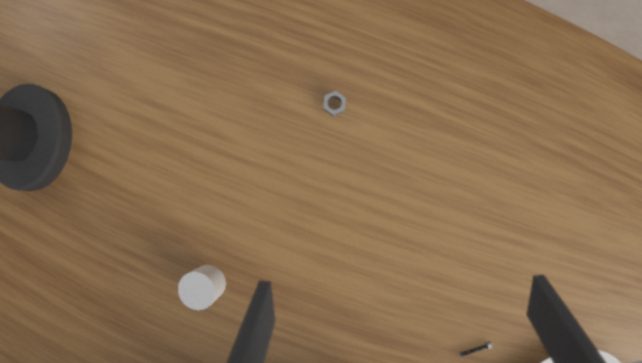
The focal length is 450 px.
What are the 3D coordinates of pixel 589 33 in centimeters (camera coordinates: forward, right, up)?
(34.4, 24.2, 13.4)

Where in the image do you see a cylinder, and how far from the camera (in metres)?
[201,286], 0.303 metres

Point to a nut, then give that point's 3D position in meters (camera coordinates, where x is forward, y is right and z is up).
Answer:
(336, 96), at (0.337, 0.011, 0.064)

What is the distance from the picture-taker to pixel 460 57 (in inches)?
13.52

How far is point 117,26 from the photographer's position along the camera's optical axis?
0.346m

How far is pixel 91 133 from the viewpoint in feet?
1.125

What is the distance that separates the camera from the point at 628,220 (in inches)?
13.27

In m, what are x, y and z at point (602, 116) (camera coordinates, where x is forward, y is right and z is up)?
(0.341, 0.247, 0.055)

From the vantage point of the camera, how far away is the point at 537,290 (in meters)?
0.101

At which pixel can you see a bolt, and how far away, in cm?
(477, 349), 33.0 cm

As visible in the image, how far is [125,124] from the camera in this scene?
34.3 centimetres

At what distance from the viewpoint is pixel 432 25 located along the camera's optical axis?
345 mm

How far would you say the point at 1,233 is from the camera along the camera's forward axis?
0.340m
